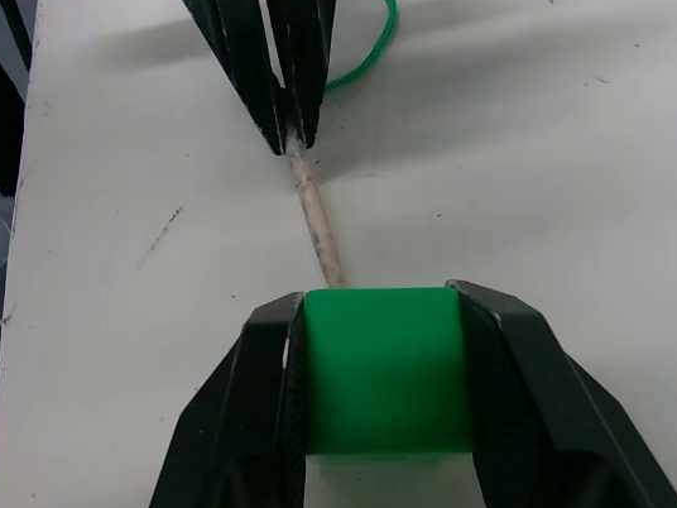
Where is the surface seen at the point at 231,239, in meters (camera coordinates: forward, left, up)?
(0.129, 0.028, 0.004)

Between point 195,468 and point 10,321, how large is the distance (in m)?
0.095

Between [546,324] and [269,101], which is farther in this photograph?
[269,101]

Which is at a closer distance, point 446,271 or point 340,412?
point 340,412

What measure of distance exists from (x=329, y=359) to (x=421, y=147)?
0.076m

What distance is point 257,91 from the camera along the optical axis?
0.111m

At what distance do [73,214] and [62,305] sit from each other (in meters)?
0.028

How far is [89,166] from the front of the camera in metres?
0.145

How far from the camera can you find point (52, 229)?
136 mm

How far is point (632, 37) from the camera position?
0.149 metres

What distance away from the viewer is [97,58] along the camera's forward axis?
16.4 cm

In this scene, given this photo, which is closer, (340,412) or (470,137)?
(340,412)

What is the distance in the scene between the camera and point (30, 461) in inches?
4.28

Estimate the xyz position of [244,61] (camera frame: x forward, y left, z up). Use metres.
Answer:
(0.107, 0.020, 0.042)

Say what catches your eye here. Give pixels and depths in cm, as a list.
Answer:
- darker green block (385, 368): 8.2 cm

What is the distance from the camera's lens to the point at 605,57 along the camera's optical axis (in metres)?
0.147

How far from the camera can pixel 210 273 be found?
12.5cm

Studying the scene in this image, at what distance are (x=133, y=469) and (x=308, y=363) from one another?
2.15 inches
